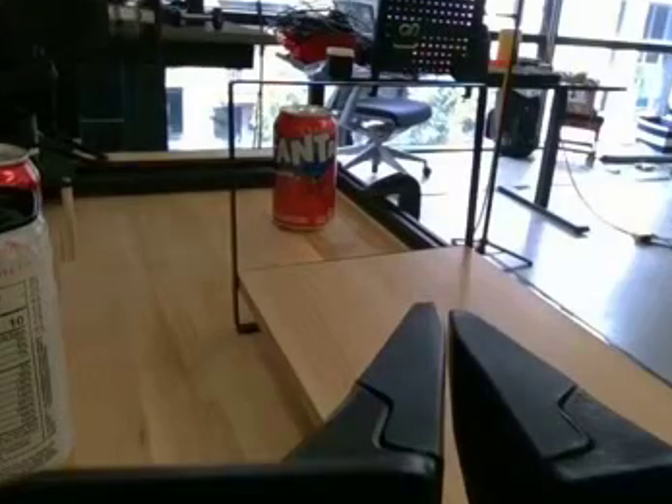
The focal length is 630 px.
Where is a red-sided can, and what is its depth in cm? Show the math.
Location: (303, 202)
Opposite edges: (305, 107), (305, 229)
Span in pixels = 229 - 107 = 122 px
Real span ≈ 12.4 cm
Depth = focal length · real span / span in pixels = 630 · 12.4 / 122 = 64.0 cm
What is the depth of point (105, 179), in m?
0.712
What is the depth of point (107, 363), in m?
0.408
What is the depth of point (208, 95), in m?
3.430
